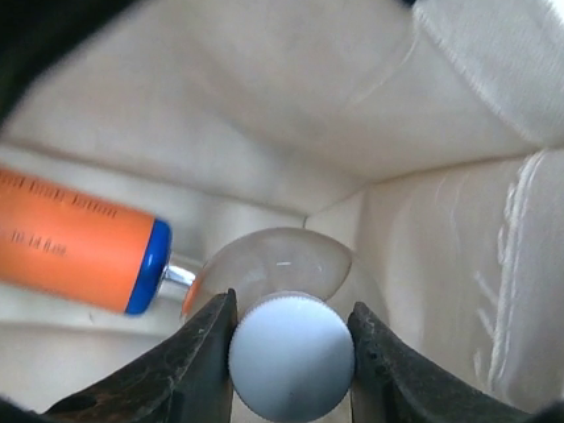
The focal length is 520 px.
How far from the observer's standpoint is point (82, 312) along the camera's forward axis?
285 mm

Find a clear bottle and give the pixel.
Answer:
(282,264)

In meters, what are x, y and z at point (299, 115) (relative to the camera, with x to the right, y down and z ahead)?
(0.008, -0.041, 0.225)

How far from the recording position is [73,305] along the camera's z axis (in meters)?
0.286

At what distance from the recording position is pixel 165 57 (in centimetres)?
22.7

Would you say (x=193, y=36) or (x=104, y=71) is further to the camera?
(x=104, y=71)

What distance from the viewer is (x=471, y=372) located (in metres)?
0.169

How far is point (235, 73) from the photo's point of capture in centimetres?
21.7

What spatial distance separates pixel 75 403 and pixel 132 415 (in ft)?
0.038

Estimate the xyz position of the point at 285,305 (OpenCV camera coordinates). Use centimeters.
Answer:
(0.1, 2.2, 11.8)

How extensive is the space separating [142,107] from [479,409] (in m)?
0.231

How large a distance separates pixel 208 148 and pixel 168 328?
10.4 centimetres

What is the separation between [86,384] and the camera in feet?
0.835

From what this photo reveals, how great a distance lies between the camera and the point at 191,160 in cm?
29.2

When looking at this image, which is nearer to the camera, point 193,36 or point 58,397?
point 193,36

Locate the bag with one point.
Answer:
(282, 87)

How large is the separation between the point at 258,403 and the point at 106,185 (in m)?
0.221

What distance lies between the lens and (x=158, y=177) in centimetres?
30.7

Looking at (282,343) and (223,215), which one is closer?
(282,343)
